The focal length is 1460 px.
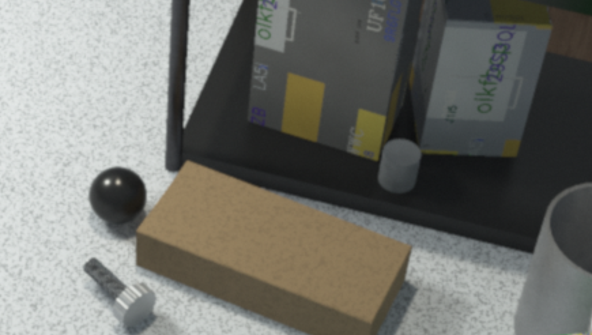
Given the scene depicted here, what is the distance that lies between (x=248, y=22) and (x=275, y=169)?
0.16 metres

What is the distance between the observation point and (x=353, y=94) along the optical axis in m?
1.02

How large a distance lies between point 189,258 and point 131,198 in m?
0.06

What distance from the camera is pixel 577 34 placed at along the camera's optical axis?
270.9cm

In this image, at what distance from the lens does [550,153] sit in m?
1.08

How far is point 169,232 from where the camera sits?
963 millimetres

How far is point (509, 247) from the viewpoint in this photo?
1.03m

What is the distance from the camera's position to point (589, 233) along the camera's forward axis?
97.0 cm

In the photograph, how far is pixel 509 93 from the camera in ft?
3.37

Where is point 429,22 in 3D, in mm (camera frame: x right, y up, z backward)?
(96, 104, -1044)

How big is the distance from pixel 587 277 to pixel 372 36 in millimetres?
222

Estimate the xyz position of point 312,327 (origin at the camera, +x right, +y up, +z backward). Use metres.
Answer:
(0.011, -0.104, -0.951)

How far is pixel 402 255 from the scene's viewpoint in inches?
38.08
